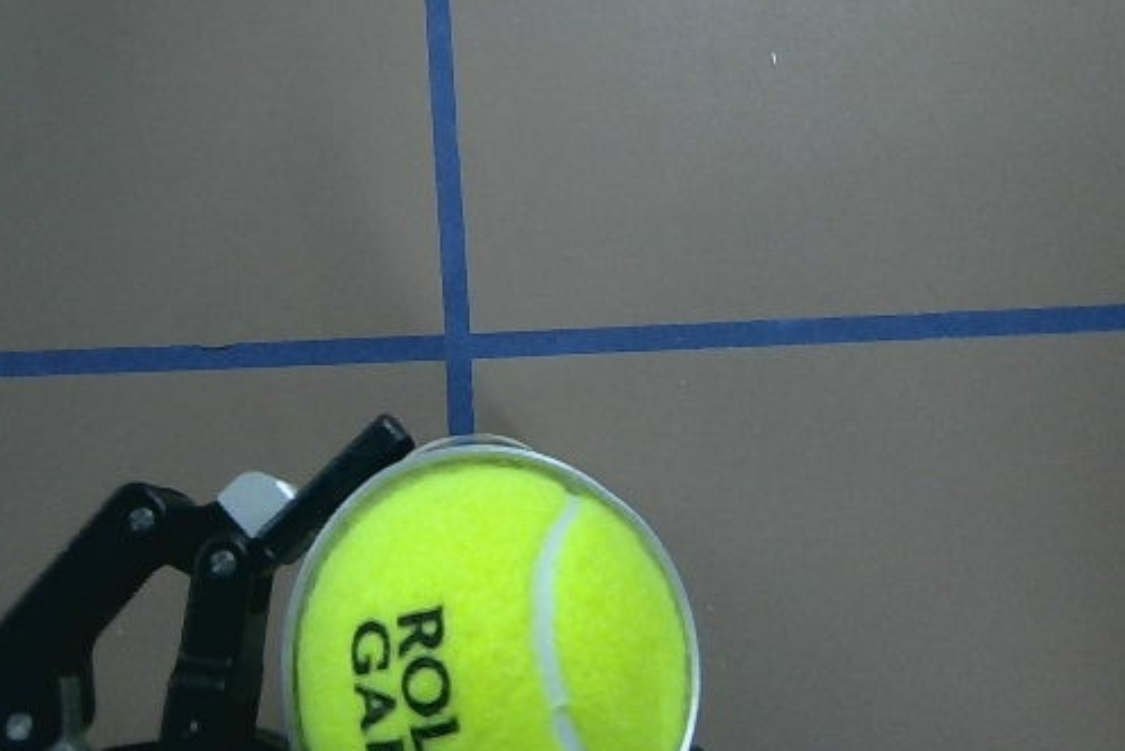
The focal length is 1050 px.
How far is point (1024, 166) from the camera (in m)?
0.407
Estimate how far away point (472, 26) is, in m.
0.427
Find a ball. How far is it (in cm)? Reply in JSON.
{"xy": [491, 636], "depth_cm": 17.0}
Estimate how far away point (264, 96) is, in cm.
42.7
